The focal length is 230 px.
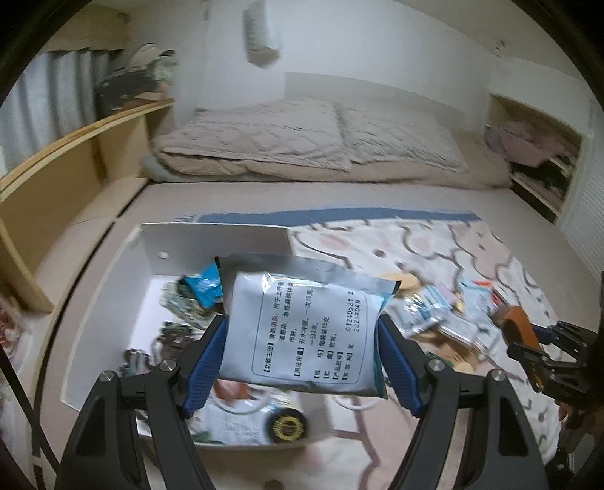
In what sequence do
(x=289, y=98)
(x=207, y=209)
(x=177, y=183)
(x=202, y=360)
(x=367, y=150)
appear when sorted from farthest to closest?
1. (x=289, y=98)
2. (x=367, y=150)
3. (x=177, y=183)
4. (x=207, y=209)
5. (x=202, y=360)

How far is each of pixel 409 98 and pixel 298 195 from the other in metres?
0.95

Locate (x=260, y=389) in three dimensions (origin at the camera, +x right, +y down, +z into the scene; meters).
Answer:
(-0.047, 0.156, 0.242)

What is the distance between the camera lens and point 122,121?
1.548 ft

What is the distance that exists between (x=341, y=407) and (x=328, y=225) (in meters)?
0.39

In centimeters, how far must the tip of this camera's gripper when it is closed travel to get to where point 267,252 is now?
26.5

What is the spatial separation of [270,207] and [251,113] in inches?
19.71

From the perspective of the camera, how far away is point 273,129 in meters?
0.76

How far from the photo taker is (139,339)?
278mm

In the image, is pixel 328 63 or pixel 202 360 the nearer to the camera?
pixel 202 360

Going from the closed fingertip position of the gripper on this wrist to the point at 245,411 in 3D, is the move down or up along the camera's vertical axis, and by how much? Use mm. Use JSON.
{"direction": "down", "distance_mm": 139}

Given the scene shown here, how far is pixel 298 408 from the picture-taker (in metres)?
0.24

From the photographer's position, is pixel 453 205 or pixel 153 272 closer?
pixel 153 272

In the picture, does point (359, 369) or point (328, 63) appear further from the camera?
point (328, 63)

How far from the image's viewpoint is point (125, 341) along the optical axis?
0.26 m

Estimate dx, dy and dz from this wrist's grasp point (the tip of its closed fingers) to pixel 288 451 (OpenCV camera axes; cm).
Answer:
(-1.3, 19.4, 7.3)

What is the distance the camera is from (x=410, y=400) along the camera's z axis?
63 millimetres

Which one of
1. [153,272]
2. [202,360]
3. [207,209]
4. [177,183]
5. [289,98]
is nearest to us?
[202,360]

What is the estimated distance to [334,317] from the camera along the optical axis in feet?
0.33

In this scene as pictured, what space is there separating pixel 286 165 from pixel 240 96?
1.731ft

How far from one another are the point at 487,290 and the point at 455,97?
1.34 meters

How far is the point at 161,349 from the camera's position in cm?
23.5

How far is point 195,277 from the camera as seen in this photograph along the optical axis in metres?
0.34

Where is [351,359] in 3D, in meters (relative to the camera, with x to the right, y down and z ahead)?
(0.023, 0.046, 0.097)

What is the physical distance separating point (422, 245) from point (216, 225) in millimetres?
457

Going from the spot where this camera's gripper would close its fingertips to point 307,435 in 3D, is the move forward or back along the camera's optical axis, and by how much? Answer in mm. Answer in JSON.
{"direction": "forward", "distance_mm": 75}

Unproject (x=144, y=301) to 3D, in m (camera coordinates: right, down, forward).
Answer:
(-0.272, 0.075, 0.335)
